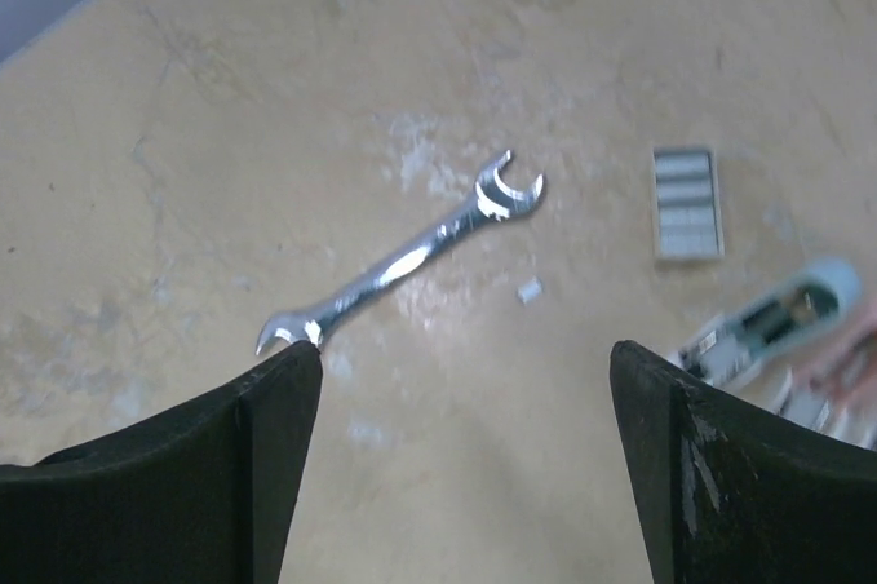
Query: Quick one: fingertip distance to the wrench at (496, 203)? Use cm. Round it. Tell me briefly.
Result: Something like 15 centimetres.
